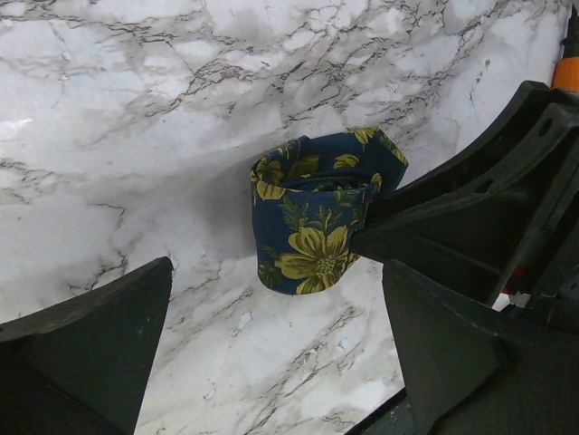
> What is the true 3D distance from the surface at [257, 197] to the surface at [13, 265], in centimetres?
12.1 centimetres
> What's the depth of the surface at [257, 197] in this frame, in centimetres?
17.7 centimetres
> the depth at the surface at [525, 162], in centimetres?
14.6 centimetres
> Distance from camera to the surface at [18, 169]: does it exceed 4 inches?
yes
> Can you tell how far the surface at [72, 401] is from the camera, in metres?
0.083 metres
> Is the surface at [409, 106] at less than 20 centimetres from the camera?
no
